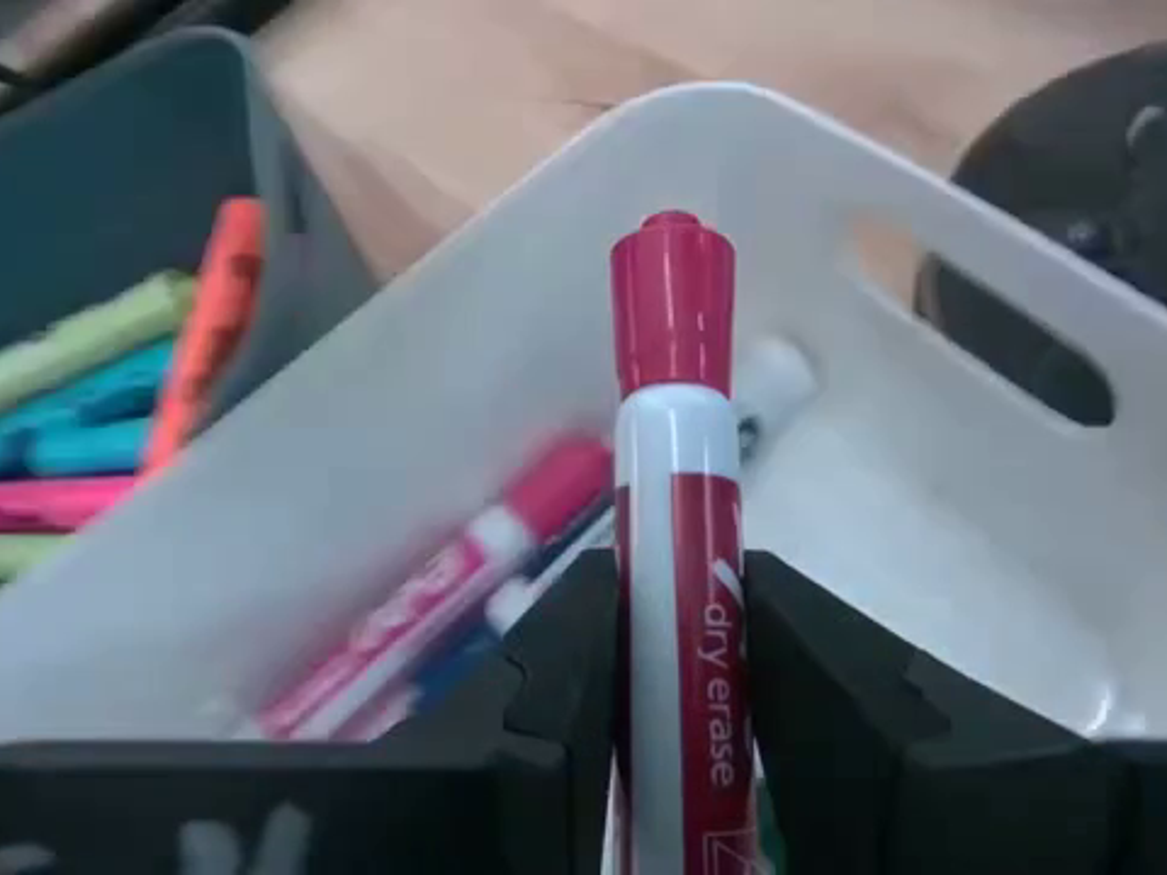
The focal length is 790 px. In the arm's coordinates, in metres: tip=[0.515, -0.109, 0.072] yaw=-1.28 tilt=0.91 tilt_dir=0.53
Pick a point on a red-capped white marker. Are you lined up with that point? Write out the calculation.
Red-capped white marker: pixel (672, 487)
Spot straight below the gripper: (681, 574)
Gap right in the image ≈ 0.003 m
Gap up in the image ≈ 0.003 m
Image right, in the arm's axes = (cos(yaw), sin(yaw)) = (cos(-1.28), sin(-1.28)) = (0.287, -0.958)
Image up, in the arm's axes = (-sin(yaw), cos(yaw)) = (0.958, 0.287)
Move = gap right × image right + gap up × image up = 0.003 × (0.287, -0.958) + 0.003 × (0.958, 0.287) = (0.004, -0.002) m
Target = tip + move = (0.515, -0.109) + (0.004, -0.002) = (0.519, -0.111) m
Length of the move = √(0.004² + (-0.002)²) = 0.004 m
Lined up (within 0.02 m)? 0.004 < 0.02, so yes
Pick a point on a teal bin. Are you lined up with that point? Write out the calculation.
Teal bin: pixel (42, 268)
Spot straight below the gripper: (681, 574)
Gap right in the image ≈ -0.207 m
Gap up in the image ≈ 0.131 m
Image right, in the arm's axes = (cos(yaw), sin(yaw)) = (cos(-1.28), sin(-1.28)) = (0.287, -0.958)
Image up, in the arm's axes = (-sin(yaw), cos(yaw)) = (0.958, 0.287)
Move = gap right × image right + gap up × image up = -0.207 × (0.287, -0.958) + 0.131 × (0.958, 0.287) = (0.066, 0.236) m
Target = tip + move = (0.515, -0.109) + (0.066, 0.236) = (0.581, 0.127) m
Length of the move = √(0.066² + 0.236²) = 0.245 m
Lined up (within 0.02 m)? 0.245 ≥ 0.02, so no
